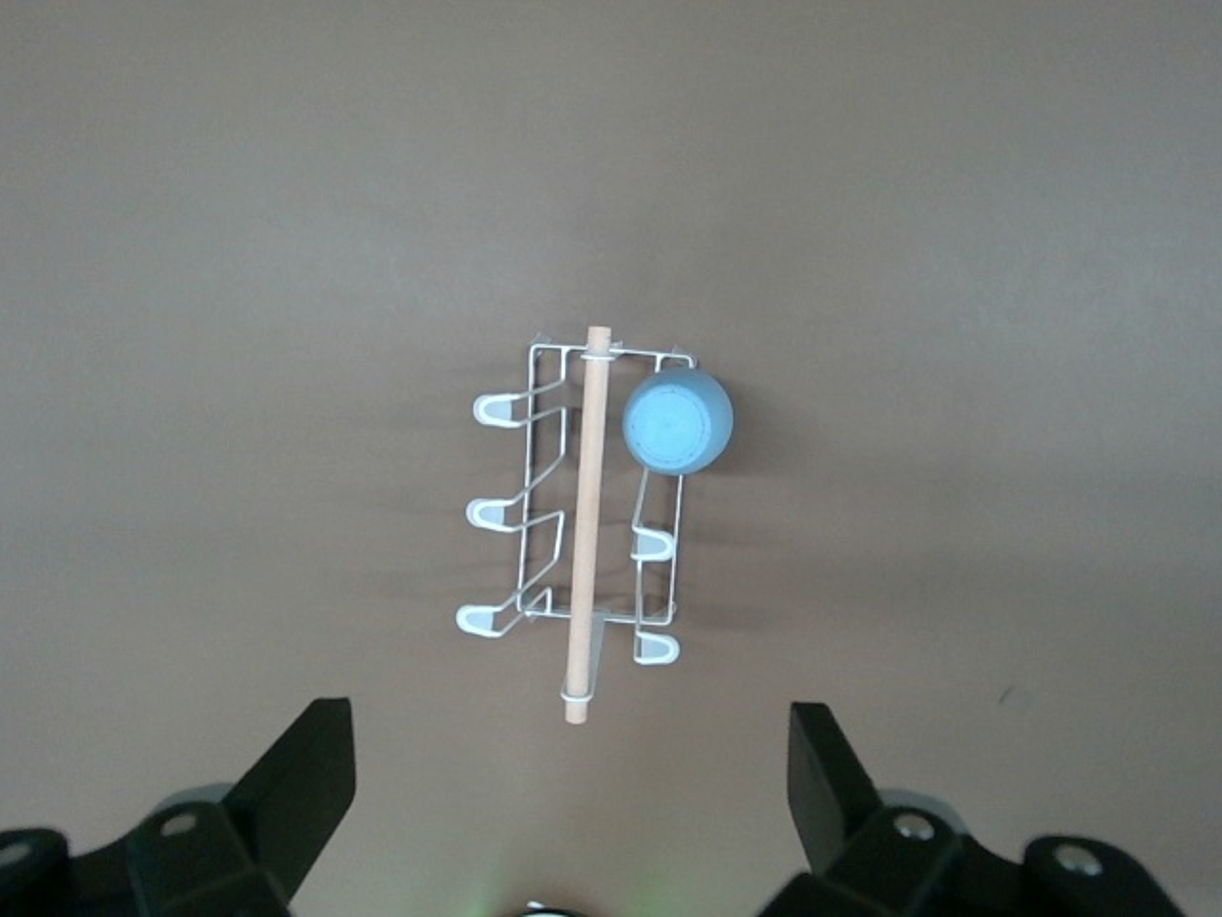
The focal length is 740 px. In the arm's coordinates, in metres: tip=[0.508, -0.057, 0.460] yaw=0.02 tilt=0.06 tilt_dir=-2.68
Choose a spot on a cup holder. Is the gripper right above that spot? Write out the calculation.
Cup holder: at (493, 511)
Going straight down, the gripper lands at: (635, 477)
Gap right in the picture ≈ -0.086 m
Gap up in the picture ≈ 0.000 m
Picture right, in the arm's axes = (cos(yaw), sin(yaw)) = (cos(0.02), sin(0.02)) = (1.000, 0.020)
Picture up, in the arm's axes = (-sin(yaw), cos(yaw)) = (-0.020, 1.000)
Move = gap right × picture right + gap up × picture up = -0.086 × (1.000, 0.020) + 0.000 × (-0.020, 1.000) = (-0.086, -0.002) m
New position = tip + move = (0.508, -0.057) + (-0.086, -0.002) = (0.422, -0.059) m
Distance to move = √((-0.086)² + (-0.002)²) = 0.086 m
Lined up (within 0.02 m)? 0.086 ≥ 0.02, so no
